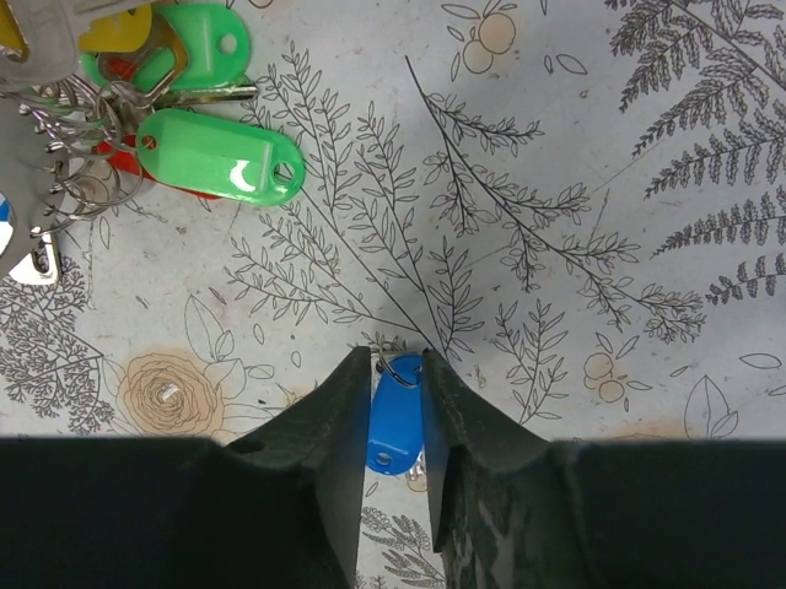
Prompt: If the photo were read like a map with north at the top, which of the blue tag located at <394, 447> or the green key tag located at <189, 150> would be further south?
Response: the blue tag

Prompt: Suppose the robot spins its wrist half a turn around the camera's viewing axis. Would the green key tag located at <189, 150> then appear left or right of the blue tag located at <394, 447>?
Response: right

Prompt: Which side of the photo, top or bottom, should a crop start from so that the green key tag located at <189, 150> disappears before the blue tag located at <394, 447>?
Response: top

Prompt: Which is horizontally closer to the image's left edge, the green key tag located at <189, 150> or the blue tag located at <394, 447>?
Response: the green key tag

